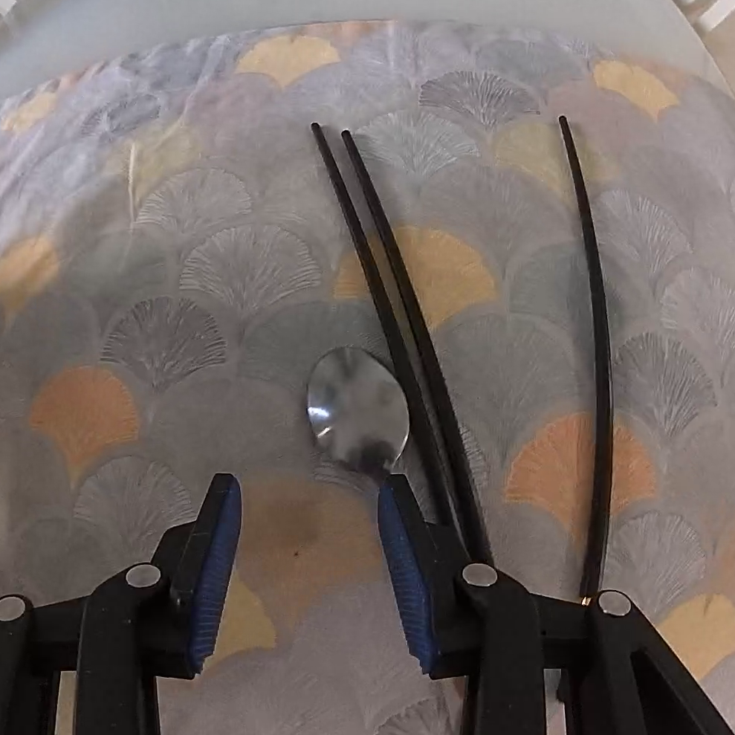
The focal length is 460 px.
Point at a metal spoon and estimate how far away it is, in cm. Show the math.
Pixel: (358, 409)
Endpoints: (357, 347), (357, 474)
Size in pixels = 474 − 347 = 127 px
Physical size ≈ 4.5 cm
Distance from the camera = focal length × physical size ÷ size in pixels = 460 × 4.5 ÷ 127 = 16.3 cm
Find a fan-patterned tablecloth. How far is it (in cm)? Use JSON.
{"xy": [165, 307], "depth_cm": 18.4}
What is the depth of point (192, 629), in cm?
6.9
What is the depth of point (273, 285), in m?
0.176
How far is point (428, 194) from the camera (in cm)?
17.1
